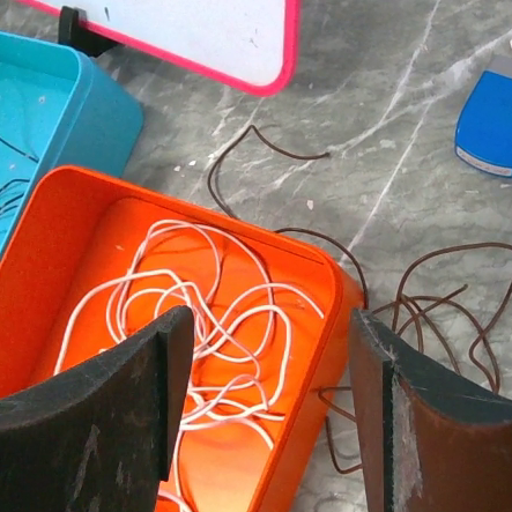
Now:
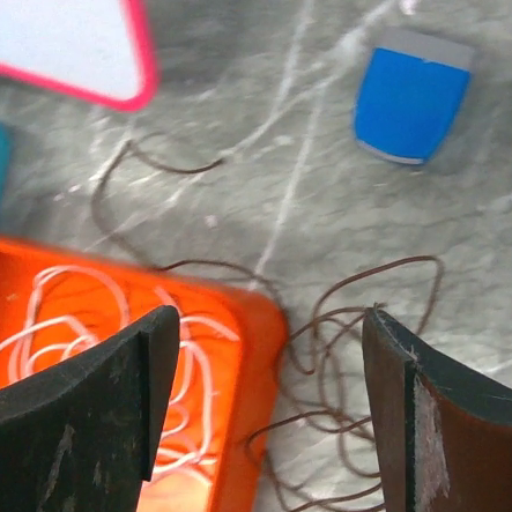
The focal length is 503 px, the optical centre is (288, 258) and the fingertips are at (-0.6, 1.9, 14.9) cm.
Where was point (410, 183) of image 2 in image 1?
[499, 193]
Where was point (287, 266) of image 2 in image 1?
[373, 252]
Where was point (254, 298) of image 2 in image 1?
[345, 273]
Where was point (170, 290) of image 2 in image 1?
[266, 256]
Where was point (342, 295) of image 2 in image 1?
[422, 284]
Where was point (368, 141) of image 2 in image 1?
[465, 149]
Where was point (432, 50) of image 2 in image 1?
out of view
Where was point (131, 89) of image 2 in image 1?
[269, 77]
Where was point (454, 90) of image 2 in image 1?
out of view
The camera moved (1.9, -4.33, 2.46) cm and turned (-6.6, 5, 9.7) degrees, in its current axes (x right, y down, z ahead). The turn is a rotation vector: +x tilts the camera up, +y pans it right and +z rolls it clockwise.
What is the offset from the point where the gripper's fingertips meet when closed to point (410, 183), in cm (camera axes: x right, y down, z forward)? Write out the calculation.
Same point in image 1: (499, 193)
Lens distortion: small
Without the rotation = (499, 193) rotated by (6.6, -5, -9.7) degrees = (435, 105)
Disparity in y = 105 − 183 = -78 px
Pixels from centre = 105 − 258 = -153 px
Depth = (focal length × move down − pixels from centre × move ahead) ÷ disparity = (503 × (-4.33) − (-153) × 2.46) ÷ (-78) = (-2177.99 − (-376.38)) ÷ (-78) = -1801.61 ÷ (-78) = 23.1 cm
Right of the camera = (x − centre x) × depth ÷ focal length = (410 − 288) × 23.1 ÷ 503 = 5.6 cm
Down from the camera = (y − centre y) × depth ÷ focal length = (183 − 258) × 23.1 ÷ 503 = -3.4 cm
From the fingertips = (right, down, depth) − fingertips = (5.6, -3.4, 23.1) − (-0.6, 1.9, 14.9) = (6.2, -5.3, 8.2) cm
Between the fingers? no
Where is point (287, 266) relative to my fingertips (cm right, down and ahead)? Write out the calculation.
Same point in image 1: (373, 252)
Lens distortion: small
Without the rotation = (373, 252) rotated by (6.6, -5, -9.7) degrees = (322, 184)
Disparity in y = 184 − 266 = -82 px
Pixels from centre = 184 − 258 = -74 px
Depth = (focal length × move down − pixels from centre × move ahead) ÷ disparity = (503 × (-4.33) − (-74) × 2.46) ÷ (-82) = (-2177.99 − (-182.04)) ÷ (-82) = -1995.95 ÷ (-82) = 24.3 cm
Right of the camera = (x − centre x) × depth ÷ focal length = (287 − 288) × 24.3 ÷ 503 = 0.0 cm
Down from the camera = (y − centre y) × depth ÷ focal length = (266 − 258) × 24.3 ÷ 503 = 0.4 cm
From the fingertips = (right, down, depth) − fingertips = (0.0, 0.4, 24.3) − (-0.6, 1.9, 14.9) = (0.6, -1.5, 9.4) cm
Between the fingers? no
